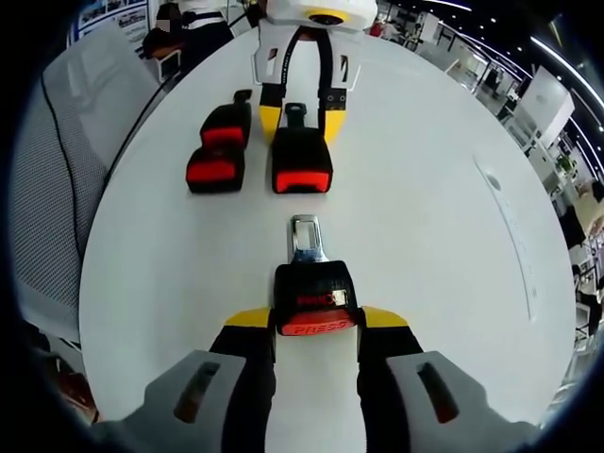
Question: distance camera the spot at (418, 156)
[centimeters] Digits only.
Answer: 23.3

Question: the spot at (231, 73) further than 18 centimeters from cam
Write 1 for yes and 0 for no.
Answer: 1

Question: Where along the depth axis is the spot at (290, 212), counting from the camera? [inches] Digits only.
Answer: 6.7

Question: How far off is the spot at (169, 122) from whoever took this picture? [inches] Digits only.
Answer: 8.8

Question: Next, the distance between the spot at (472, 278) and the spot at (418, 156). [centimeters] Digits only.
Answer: 17.2

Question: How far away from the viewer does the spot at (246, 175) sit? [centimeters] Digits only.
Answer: 18.3

